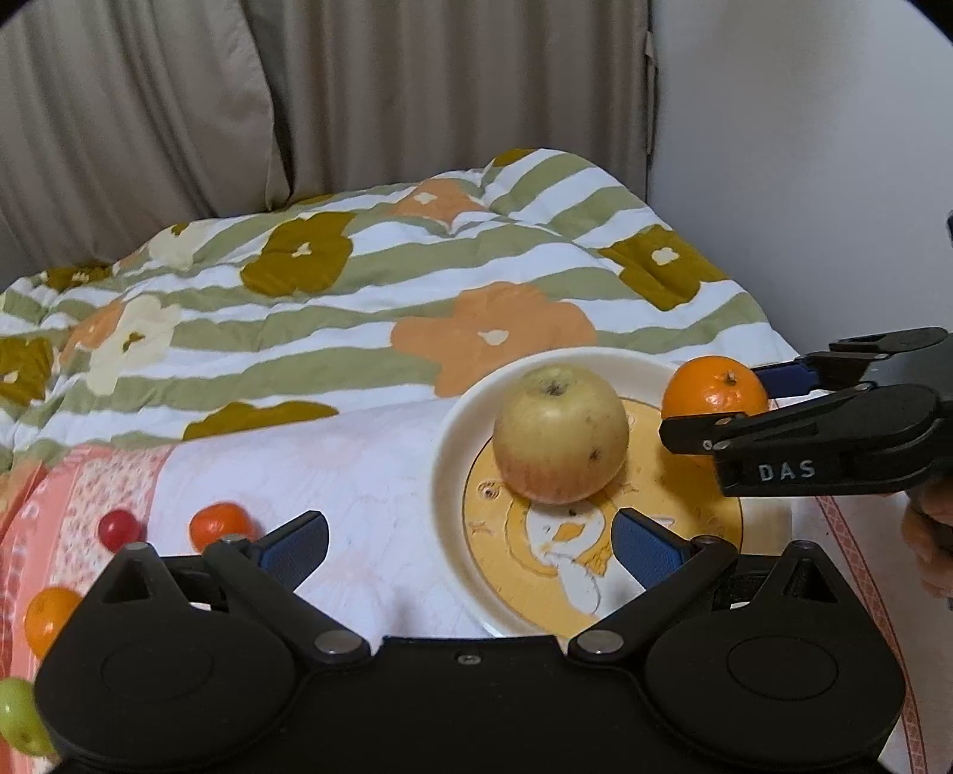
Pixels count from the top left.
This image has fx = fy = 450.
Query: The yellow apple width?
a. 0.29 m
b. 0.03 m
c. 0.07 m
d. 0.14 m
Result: c. 0.07 m
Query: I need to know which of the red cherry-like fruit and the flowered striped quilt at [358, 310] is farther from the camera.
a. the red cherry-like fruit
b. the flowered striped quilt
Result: b. the flowered striped quilt
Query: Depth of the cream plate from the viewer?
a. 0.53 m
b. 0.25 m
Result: b. 0.25 m
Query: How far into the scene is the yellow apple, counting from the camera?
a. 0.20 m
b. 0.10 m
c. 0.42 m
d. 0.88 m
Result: a. 0.20 m
